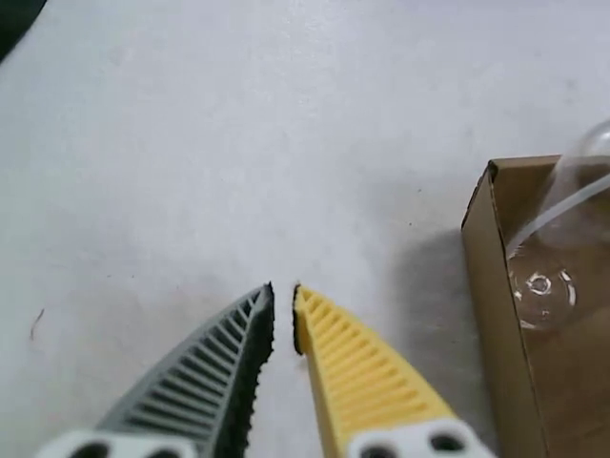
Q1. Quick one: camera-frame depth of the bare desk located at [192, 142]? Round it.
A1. 25 centimeters

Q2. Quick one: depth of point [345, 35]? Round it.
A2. 29 centimeters

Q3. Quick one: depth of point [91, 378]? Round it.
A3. 19 centimeters

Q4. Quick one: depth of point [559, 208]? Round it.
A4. 13 centimeters

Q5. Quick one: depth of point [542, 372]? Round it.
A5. 17 centimeters

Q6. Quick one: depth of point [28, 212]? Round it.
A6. 24 centimeters

